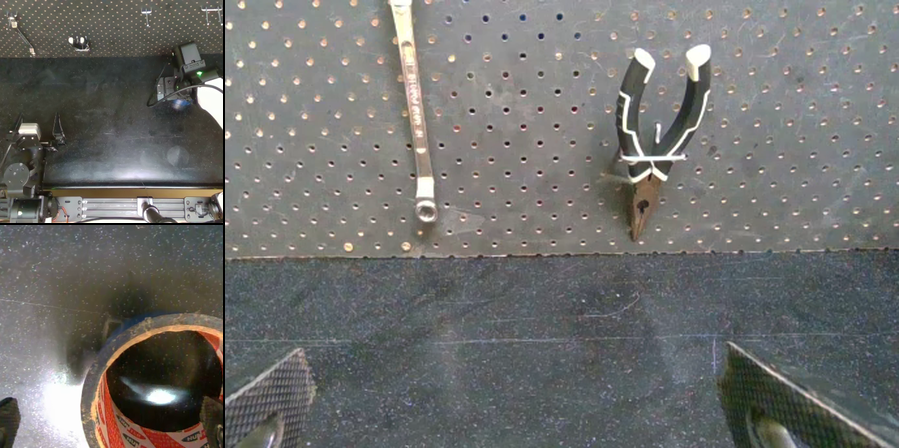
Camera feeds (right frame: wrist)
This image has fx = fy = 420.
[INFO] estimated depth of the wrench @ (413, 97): 30.2 centimeters.
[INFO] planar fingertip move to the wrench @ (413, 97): Left: 8.0 centimeters, then up: 1.5 centimeters.
